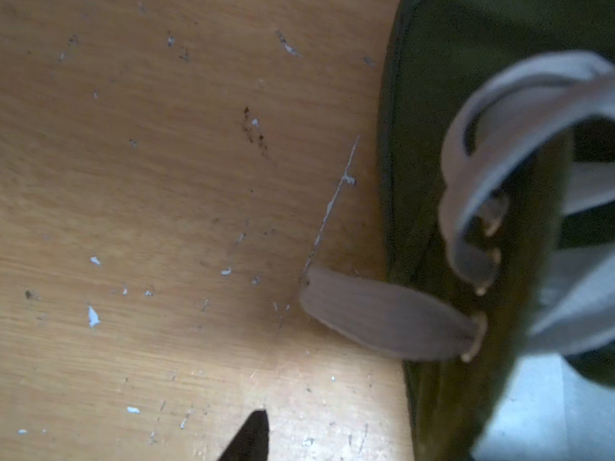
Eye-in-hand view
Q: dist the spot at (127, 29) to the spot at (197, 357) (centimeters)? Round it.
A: 12 cm.
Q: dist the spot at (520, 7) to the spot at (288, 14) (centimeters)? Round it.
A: 9 cm.
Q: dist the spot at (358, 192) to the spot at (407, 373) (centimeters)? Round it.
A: 7 cm.
